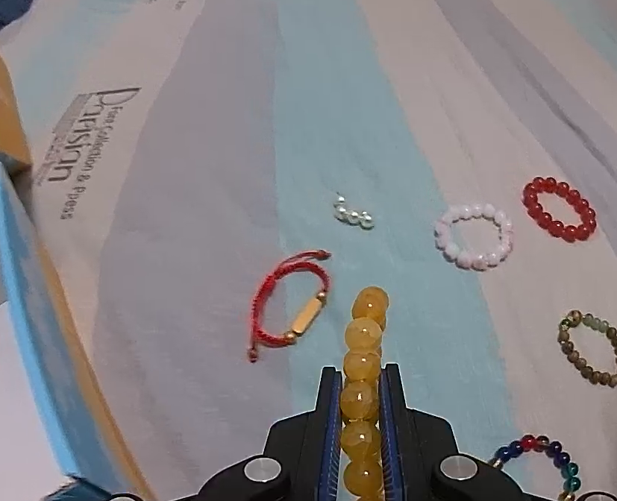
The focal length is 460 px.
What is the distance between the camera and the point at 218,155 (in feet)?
1.437

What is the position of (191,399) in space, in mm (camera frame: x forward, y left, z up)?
(274, 76, -93)

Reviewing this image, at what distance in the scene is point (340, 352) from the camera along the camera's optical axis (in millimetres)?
294

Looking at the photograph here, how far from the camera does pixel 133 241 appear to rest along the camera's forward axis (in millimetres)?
361

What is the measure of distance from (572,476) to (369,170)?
1.009ft

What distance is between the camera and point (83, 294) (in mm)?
327

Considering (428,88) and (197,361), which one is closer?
(197,361)

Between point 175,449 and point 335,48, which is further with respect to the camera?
point 335,48

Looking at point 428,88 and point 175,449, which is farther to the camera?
point 428,88

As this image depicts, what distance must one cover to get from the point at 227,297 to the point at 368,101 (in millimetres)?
300

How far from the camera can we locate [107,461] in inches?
7.19

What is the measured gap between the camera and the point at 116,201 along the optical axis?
395 millimetres

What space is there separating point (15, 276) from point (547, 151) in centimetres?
49.1

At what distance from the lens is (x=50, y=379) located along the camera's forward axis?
16.7 cm

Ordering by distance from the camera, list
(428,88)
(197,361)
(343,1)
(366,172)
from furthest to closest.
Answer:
(343,1), (428,88), (366,172), (197,361)

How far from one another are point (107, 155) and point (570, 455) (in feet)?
1.621

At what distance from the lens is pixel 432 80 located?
54.5 cm

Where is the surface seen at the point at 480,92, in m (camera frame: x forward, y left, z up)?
(0.530, -0.213, 0.205)

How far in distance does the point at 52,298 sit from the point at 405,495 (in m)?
0.277

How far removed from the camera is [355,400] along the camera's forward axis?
10.7cm

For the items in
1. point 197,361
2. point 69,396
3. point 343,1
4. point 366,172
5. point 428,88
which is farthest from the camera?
point 343,1

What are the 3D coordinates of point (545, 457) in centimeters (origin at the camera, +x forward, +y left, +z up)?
(24.0, -14.7, -13.0)

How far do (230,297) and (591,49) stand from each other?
78.6cm
